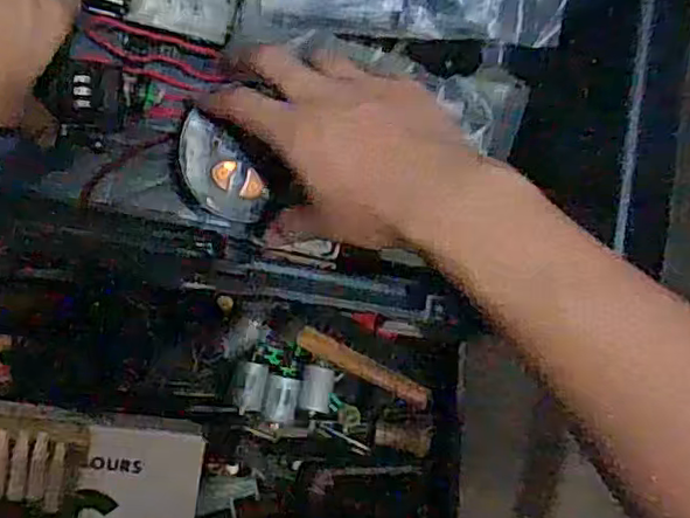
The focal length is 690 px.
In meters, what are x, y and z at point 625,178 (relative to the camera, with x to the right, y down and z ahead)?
(0.159, -0.049, 0.424)

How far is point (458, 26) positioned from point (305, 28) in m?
0.098

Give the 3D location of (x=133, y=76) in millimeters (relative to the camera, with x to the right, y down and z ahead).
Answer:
(-141, -122, 440)

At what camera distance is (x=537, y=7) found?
43.5cm

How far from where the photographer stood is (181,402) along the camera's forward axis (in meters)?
0.467

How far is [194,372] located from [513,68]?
299 mm

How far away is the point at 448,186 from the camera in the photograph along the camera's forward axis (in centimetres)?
33.2

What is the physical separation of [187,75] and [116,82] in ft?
0.157

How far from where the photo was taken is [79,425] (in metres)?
0.395

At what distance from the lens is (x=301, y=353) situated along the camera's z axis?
1.586ft

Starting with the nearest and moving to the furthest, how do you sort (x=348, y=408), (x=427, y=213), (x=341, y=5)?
(x=427, y=213), (x=341, y=5), (x=348, y=408)

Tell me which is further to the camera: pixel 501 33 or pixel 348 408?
pixel 348 408

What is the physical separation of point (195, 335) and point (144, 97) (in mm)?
164

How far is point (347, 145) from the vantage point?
0.353 metres

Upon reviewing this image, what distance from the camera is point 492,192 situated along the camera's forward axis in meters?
0.328

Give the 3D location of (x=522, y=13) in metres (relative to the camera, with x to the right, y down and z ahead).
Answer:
(0.110, -0.154, 0.438)

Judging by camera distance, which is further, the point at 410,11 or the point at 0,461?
the point at 410,11

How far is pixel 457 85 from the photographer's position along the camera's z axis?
488 mm

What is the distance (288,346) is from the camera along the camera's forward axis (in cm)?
48.0

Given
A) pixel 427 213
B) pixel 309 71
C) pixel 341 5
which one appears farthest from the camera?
pixel 341 5

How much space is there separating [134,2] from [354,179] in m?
0.203

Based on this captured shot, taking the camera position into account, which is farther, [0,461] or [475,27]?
[475,27]
